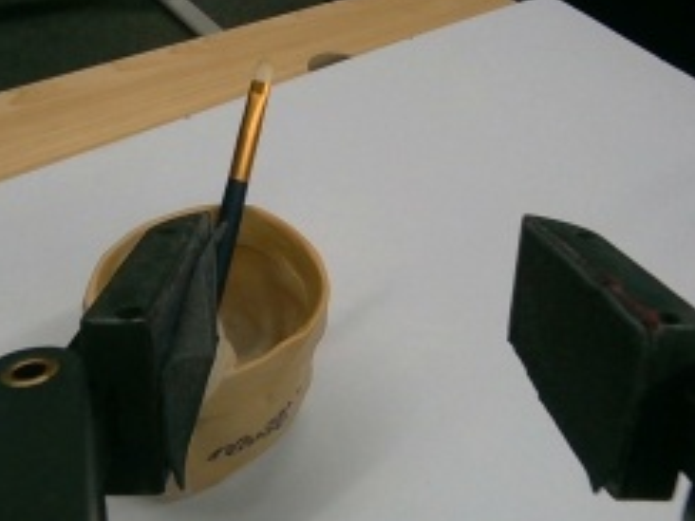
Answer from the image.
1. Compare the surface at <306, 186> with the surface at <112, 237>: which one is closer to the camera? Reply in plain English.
The surface at <112, 237>, it seems.
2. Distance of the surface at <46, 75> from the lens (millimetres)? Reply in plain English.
The depth is 1400 millimeters.
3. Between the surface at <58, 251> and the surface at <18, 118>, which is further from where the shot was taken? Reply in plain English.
The surface at <18, 118> is deeper.
